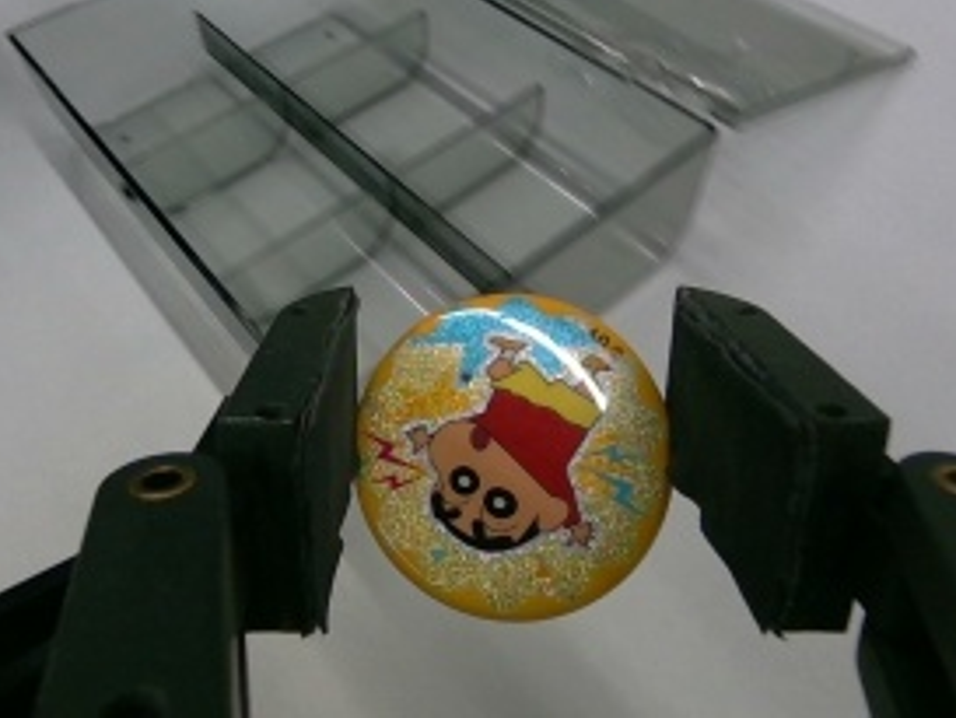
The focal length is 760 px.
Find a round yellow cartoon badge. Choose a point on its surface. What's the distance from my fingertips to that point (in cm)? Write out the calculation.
Where the fingertips would meet: pixel (507, 341), depth ≈ 11.2 cm
Round yellow cartoon badge: pixel (513, 429), depth ≈ 8.5 cm
Ahead = object depth - fingertip depth = 8.5 - 11.2 = -2.7 cm
Right of the fingertips ≈ -0.1 cm
Down from the fingertips ≈ 0.8 cm
Straight-line distance = √(ahead² + right² + down²) = √((-2.7)² + (-0.1)² + 0.8²) = 2.8 cm
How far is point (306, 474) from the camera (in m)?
0.072
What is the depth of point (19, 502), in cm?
18.8
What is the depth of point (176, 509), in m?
0.064
